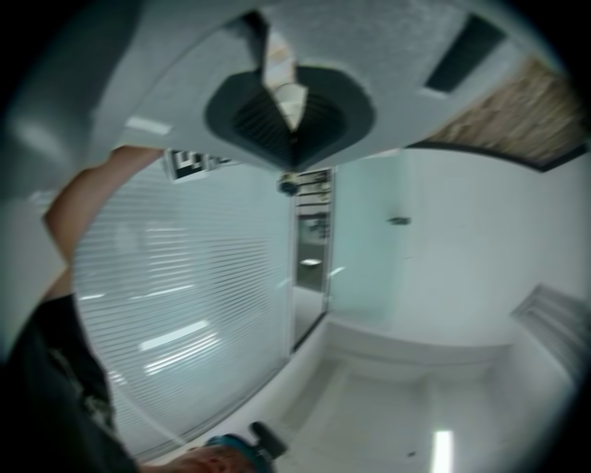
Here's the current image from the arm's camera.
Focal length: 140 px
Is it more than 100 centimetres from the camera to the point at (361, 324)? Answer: Yes
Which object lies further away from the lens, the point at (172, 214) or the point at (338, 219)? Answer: The point at (338, 219)
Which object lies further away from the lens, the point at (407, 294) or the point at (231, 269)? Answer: The point at (407, 294)
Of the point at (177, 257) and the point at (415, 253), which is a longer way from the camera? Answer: The point at (415, 253)
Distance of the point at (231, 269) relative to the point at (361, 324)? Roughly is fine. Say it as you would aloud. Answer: One hundred eighty-three centimetres
